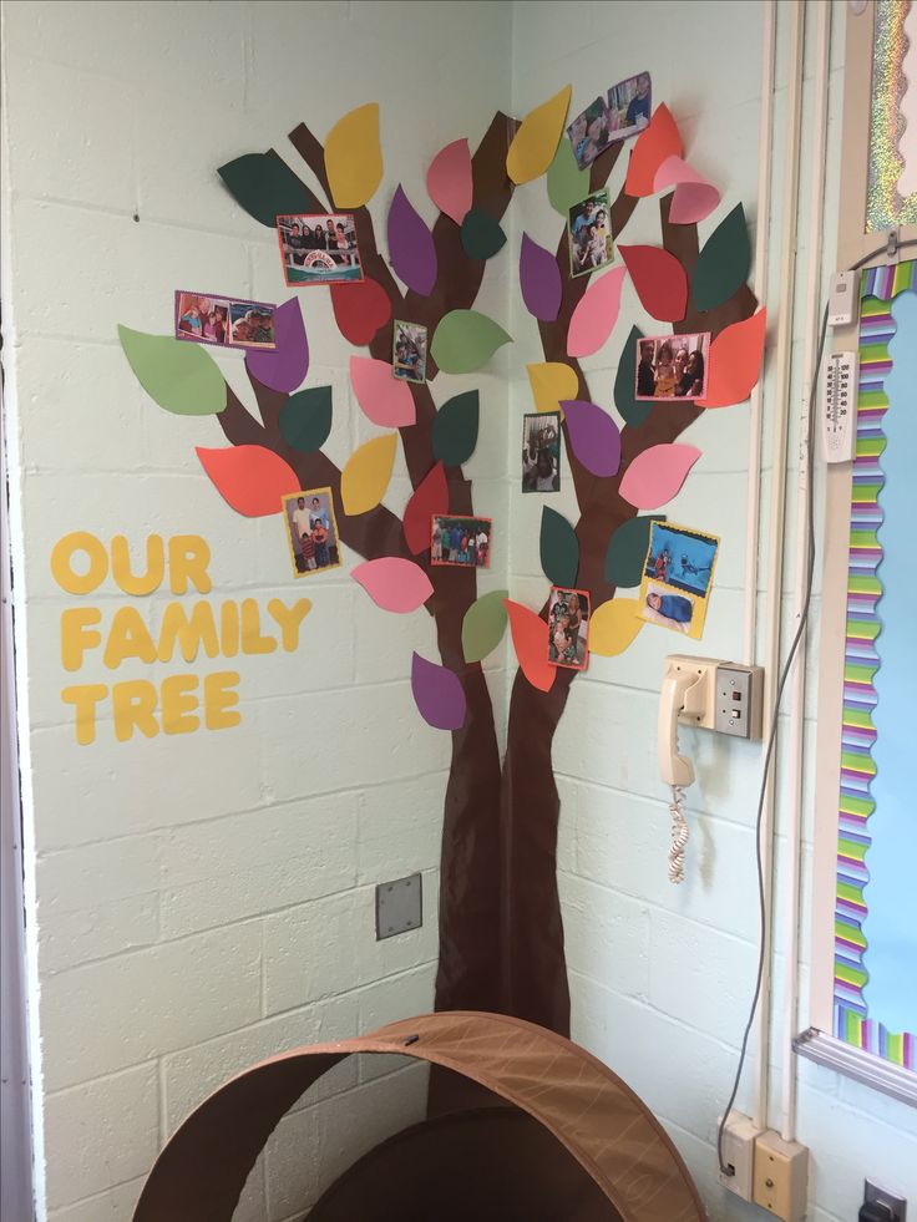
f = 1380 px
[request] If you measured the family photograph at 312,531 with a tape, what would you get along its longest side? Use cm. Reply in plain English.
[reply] Around 14 cm, longest side.
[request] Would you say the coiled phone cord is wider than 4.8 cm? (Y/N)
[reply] N
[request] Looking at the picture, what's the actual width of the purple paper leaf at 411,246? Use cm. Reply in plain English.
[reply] My estimate is 8 cm.
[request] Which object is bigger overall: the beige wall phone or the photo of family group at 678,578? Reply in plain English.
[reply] Larger one: the beige wall phone.
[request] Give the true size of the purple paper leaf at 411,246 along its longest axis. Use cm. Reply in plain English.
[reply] About 20 cm, I think.
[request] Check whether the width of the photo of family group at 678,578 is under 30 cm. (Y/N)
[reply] Y
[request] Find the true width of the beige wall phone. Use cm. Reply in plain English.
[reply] Somewhere near 16 cm.
